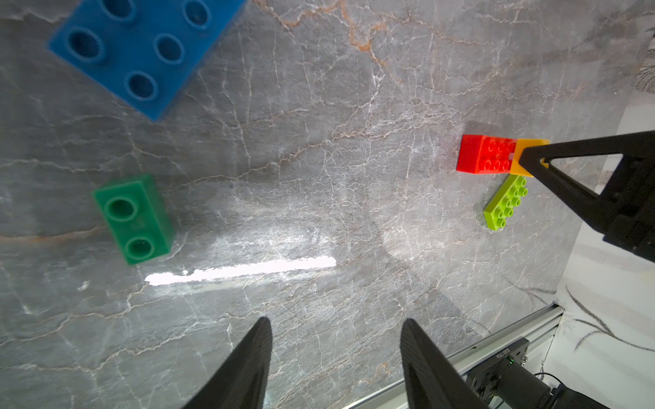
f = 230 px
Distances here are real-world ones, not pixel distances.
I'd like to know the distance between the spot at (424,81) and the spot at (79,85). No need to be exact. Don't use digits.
eight inches
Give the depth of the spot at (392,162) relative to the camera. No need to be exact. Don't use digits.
seven inches
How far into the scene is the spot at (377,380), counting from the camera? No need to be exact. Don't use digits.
nine inches
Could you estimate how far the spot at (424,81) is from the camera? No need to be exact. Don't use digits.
seven inches
